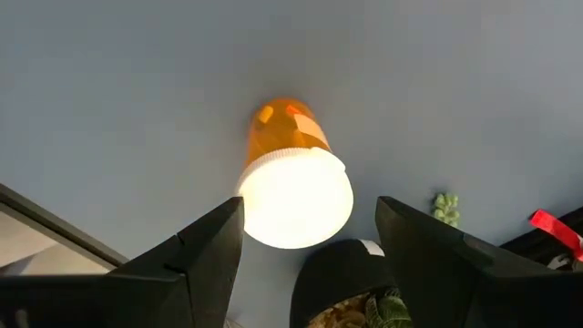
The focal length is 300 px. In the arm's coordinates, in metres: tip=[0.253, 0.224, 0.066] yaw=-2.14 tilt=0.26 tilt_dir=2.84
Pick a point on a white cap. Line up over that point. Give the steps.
White cap: at (294, 189)
Where the gripper would land: (317, 207)
Error right in the picture ≈ -0.008 m
Error up in the picture ≈ 0.009 m
Picture right, in the arm's axes = (cos(yaw), sin(yaw)) = (cos(-2.14), sin(-2.14)) = (-0.539, -0.842)
Picture up, in the arm's axes = (-sin(yaw), cos(yaw)) = (0.842, -0.539)
Move = error right × picture right + error up × picture up = -0.008 × (-0.539, -0.842) + 0.009 × (0.842, -0.539) = (0.012, 0.002) m
Goal = tip + move = (0.253, 0.224) + (0.012, 0.002) = (0.265, 0.226) m
Length of the move = √(0.012² + 0.002²) = 0.012 m
Lined up already (within 0.02 m)? 0.012 < 0.02, so yes
